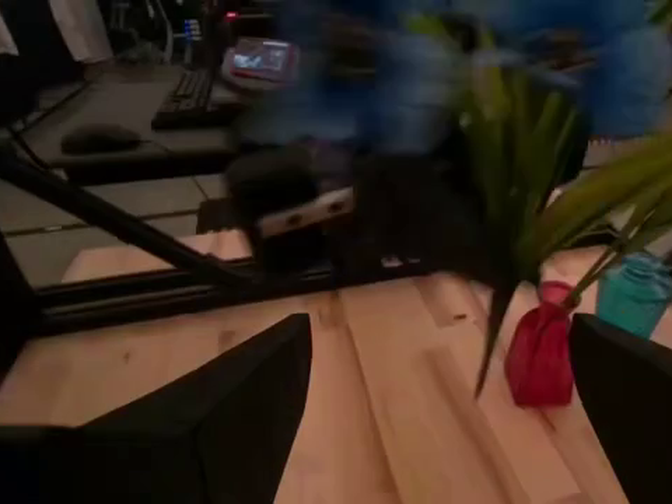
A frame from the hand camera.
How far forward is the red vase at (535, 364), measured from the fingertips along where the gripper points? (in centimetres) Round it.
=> Roughly 24 centimetres ahead of the tips.
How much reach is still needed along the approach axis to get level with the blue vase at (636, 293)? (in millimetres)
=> Looks like 290 millimetres.
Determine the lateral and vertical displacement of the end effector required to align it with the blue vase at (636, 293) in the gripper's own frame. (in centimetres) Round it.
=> To center the blue vase at (636, 293) on the tool axis, the gripper moves 21 centimetres to the right and 13 centimetres down.
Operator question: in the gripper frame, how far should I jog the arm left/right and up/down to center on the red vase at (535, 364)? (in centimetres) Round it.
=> Aligning the claw with the red vase at (535, 364) in the end effector's frame takes 10 centimetres to the right and 17 centimetres down.
